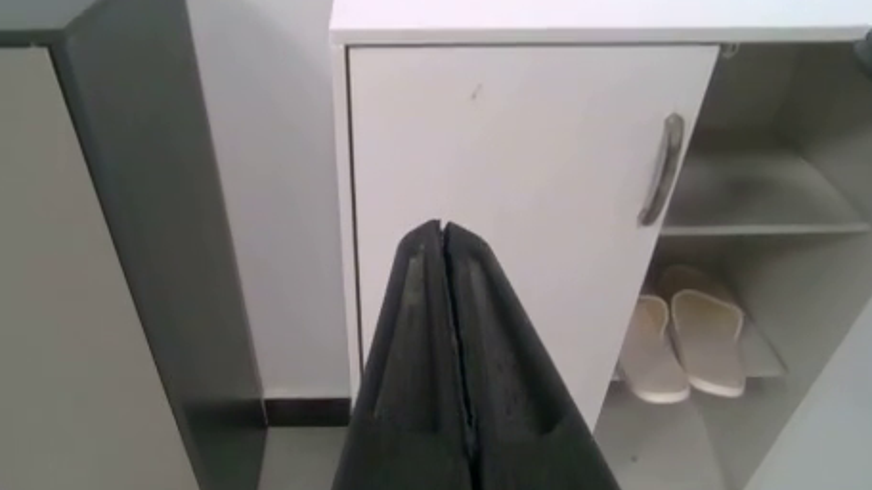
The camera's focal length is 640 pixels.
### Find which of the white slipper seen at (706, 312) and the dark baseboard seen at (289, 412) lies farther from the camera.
the dark baseboard

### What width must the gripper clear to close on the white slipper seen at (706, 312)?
89 mm

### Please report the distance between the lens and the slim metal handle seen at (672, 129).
438 mm

